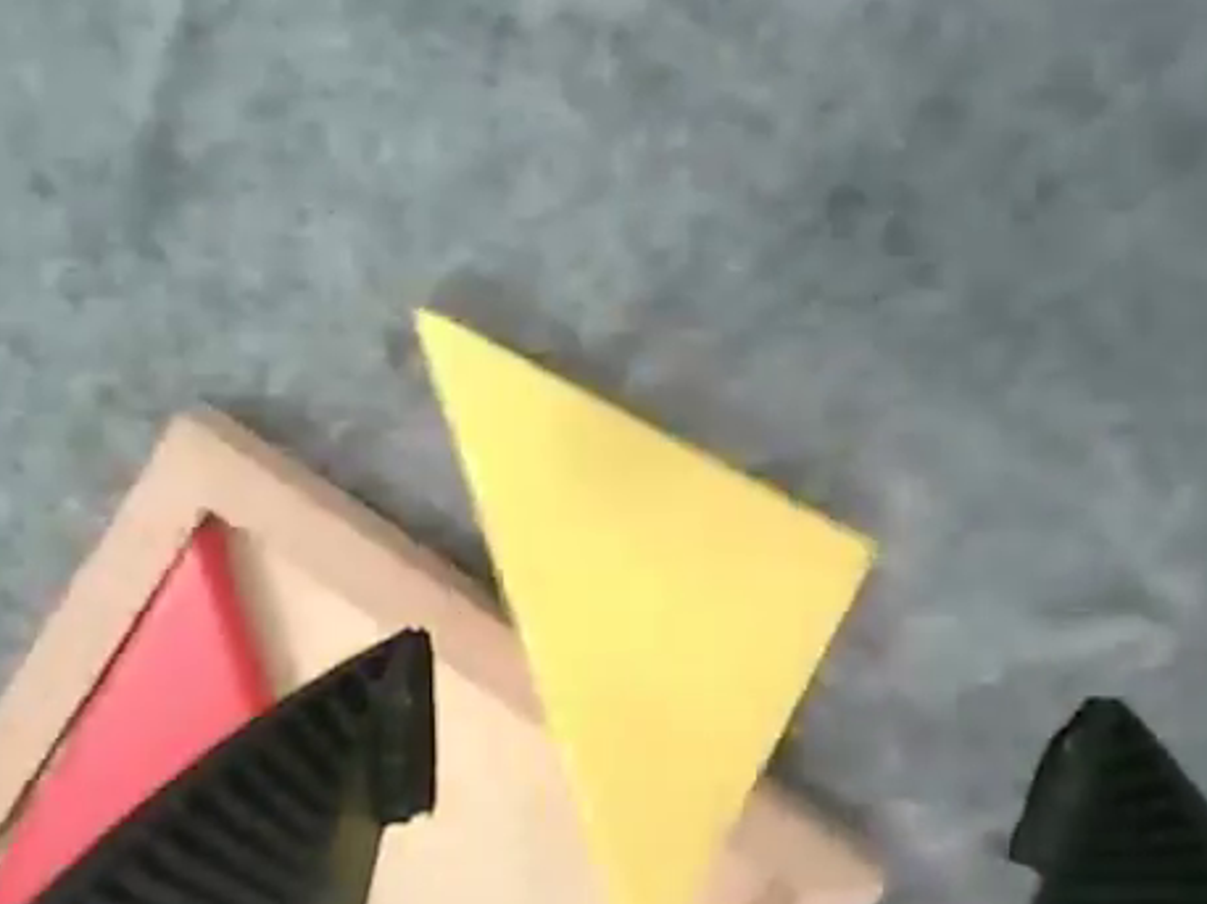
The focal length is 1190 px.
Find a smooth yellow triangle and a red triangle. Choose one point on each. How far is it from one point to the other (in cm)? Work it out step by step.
Smooth yellow triangle: at (675, 591), depth ≈ 17.6 cm
Red triangle: at (183, 683), depth ≈ 18.6 cm
Offset in the image plane ≈ 7.6 cm
Depth offset = 18.6 − 17.6 = 1.0 cm
Distance = √(offset in the image plane² + depth offset²) = √(7.6² + 1.0²) = 7.7 cm
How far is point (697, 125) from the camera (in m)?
0.16
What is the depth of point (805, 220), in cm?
16.1
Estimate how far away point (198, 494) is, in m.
0.18
